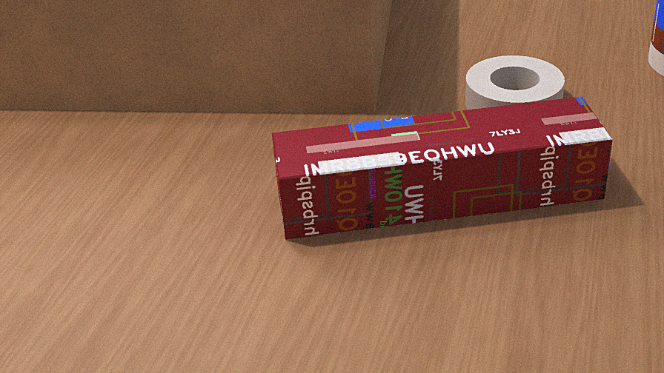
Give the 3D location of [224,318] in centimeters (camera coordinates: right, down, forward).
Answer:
(-5.3, 6.6, 46.3)

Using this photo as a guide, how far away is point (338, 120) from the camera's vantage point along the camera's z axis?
2.009ft

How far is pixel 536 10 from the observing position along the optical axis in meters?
0.730

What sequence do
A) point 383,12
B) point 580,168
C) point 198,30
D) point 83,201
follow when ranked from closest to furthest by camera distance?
point 580,168
point 83,201
point 198,30
point 383,12

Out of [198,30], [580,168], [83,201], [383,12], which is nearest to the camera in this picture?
[580,168]

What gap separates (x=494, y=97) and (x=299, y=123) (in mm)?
128

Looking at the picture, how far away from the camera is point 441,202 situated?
1.676 feet

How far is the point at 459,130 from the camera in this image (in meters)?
0.516

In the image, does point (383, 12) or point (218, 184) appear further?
point (383, 12)

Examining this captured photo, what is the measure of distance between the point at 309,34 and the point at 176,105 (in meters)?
0.109

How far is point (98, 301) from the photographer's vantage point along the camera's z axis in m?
0.479

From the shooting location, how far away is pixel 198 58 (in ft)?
1.993

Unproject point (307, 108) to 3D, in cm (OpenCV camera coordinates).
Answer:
(-1.6, -5.2, 62.0)

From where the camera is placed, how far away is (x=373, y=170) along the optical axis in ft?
1.616

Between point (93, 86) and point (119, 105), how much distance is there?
0.86 inches

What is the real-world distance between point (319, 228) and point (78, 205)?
0.489 feet

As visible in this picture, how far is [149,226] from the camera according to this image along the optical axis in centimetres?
53.0

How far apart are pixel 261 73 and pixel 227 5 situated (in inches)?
2.01

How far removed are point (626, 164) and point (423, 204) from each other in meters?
0.134

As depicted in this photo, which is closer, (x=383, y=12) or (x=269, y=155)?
(x=269, y=155)

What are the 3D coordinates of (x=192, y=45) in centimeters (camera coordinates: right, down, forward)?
(-9.1, -9.2, 60.3)

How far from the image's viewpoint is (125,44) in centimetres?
60.8
